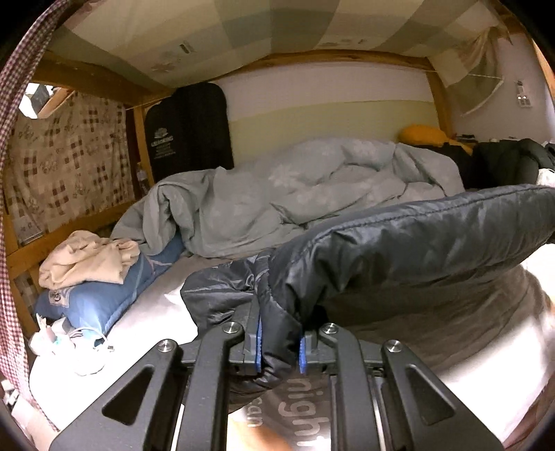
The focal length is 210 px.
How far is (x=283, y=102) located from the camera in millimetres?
1036

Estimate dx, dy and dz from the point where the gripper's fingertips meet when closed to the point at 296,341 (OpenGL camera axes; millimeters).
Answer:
(8, -9, 53)

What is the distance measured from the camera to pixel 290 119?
3.503 feet

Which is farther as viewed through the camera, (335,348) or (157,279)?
(157,279)

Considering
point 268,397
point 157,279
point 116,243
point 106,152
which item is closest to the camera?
point 268,397

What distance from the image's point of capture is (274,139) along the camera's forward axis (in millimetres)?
1103

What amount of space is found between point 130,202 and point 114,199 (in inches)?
5.26

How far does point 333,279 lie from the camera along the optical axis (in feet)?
0.271

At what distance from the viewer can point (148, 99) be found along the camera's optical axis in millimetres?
937

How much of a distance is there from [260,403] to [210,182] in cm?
78.8

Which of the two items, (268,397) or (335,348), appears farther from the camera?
(268,397)

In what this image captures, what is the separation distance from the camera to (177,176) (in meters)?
0.683

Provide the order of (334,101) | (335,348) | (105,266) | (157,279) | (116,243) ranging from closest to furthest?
(335,348) → (105,266) → (116,243) → (157,279) → (334,101)

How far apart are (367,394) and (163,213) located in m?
0.690

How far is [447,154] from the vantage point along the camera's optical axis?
2.574 ft

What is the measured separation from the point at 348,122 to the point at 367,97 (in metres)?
0.233

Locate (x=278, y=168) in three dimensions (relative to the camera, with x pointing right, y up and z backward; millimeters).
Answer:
(7, 229, -751)

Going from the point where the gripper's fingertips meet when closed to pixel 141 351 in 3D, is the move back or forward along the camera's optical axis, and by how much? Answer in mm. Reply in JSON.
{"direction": "forward", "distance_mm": 136}

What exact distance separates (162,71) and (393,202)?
1063mm

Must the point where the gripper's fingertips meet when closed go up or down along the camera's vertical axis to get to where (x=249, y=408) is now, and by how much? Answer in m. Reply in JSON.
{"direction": "down", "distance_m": 0.157}

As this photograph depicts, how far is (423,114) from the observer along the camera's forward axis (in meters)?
1.021

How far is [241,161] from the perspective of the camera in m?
1.139

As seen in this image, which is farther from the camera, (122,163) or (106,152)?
(122,163)

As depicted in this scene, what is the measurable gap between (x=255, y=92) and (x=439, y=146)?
42.91 inches

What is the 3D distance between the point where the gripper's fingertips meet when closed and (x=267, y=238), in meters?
0.482

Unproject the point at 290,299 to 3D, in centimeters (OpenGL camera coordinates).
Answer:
(0.6, -2.6, -7.9)

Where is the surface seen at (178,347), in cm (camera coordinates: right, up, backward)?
(-3.6, -4.3, -6.4)
